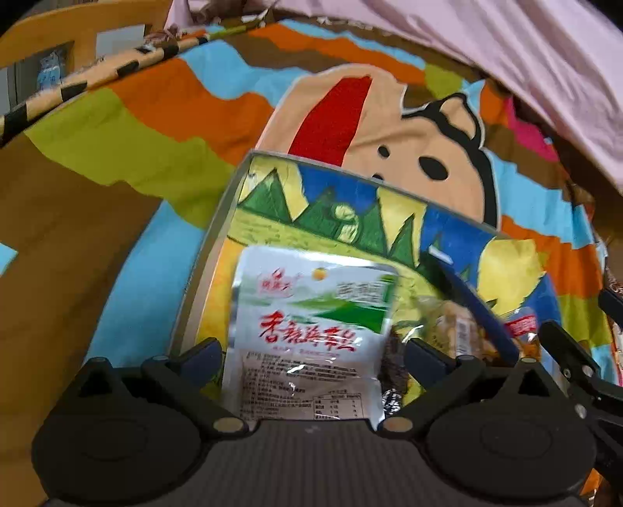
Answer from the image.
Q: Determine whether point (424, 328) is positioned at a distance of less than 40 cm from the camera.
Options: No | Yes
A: Yes
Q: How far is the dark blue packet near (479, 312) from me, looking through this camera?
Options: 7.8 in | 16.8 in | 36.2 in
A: 7.8 in
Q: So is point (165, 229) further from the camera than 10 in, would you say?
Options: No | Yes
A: No
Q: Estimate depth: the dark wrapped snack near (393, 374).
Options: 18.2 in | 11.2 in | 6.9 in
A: 6.9 in
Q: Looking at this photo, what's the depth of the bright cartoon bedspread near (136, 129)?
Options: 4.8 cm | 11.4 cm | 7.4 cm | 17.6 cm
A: 17.6 cm
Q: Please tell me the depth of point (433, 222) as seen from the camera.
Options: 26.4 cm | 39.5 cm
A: 26.4 cm
